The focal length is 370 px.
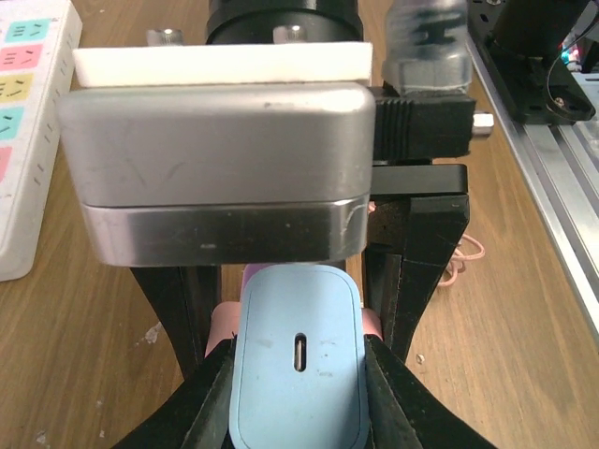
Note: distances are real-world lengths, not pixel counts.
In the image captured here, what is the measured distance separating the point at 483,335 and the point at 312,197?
207 mm

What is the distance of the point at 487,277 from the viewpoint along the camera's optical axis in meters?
0.24

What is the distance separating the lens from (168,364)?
0.667ft

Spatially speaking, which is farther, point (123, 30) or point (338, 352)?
point (123, 30)

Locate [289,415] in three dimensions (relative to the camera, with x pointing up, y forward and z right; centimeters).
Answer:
(-3.9, 7.6, -0.2)

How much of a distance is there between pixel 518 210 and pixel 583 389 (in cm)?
12.1

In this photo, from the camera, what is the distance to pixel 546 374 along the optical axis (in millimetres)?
203

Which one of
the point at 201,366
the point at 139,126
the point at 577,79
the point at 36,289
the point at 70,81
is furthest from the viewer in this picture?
the point at 577,79

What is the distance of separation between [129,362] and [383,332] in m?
0.15

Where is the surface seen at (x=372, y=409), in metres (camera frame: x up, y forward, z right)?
(-0.041, 0.082, 0.017)

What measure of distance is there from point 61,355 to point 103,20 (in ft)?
1.19

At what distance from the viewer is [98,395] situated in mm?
194

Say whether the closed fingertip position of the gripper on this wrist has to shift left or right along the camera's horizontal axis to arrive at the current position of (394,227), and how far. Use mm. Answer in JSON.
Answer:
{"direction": "right", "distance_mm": 32}

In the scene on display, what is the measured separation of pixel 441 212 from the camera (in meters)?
0.11

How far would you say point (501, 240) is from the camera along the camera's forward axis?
251mm

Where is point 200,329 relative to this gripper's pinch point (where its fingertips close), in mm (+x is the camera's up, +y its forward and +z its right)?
(-1, 30, -34)

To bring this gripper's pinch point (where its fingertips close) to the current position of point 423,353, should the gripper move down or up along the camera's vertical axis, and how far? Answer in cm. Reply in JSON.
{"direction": "down", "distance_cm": 3.7}

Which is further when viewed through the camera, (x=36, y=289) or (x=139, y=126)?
(x=36, y=289)

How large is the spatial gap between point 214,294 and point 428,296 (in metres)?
0.08

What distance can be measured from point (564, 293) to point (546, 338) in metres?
0.04

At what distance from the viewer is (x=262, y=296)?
0.294ft

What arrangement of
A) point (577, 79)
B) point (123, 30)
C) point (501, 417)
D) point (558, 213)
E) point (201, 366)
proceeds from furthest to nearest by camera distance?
point (123, 30)
point (577, 79)
point (558, 213)
point (501, 417)
point (201, 366)

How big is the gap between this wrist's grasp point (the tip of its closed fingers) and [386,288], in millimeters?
56

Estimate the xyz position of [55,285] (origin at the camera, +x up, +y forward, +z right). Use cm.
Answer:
(-3.6, 22.7, -15.2)

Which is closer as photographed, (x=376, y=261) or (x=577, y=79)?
(x=376, y=261)

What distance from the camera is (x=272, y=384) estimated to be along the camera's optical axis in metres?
0.08

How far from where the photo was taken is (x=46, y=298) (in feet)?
0.73
